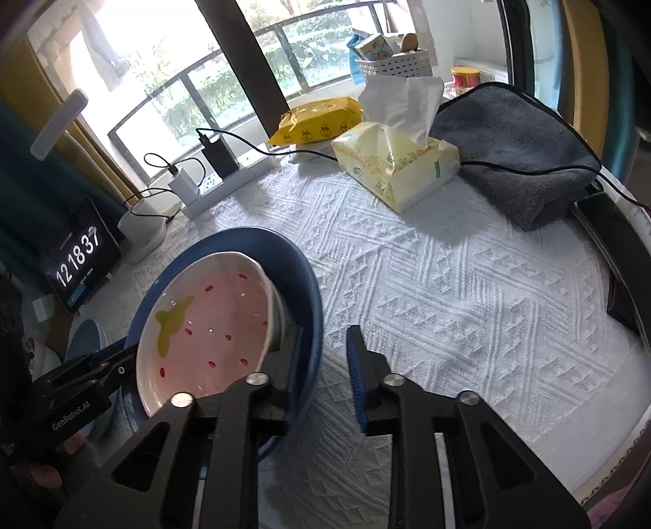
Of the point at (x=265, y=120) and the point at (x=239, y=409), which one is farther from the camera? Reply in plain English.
The point at (x=265, y=120) is the more distant one.

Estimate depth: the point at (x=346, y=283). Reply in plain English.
I'd estimate 214 mm.

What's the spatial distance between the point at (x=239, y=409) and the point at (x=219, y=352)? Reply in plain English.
It comes to 114 mm.

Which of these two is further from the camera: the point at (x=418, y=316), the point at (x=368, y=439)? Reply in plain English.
It's the point at (x=418, y=316).

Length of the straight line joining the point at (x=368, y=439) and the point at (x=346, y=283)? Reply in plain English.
approx 127 mm

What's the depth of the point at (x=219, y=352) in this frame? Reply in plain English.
The point at (x=219, y=352) sits about 165 mm away.

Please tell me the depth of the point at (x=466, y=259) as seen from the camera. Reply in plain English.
The camera is 182 mm from the point at (x=466, y=259).

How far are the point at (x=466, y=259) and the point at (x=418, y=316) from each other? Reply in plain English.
It comes to 64 mm.

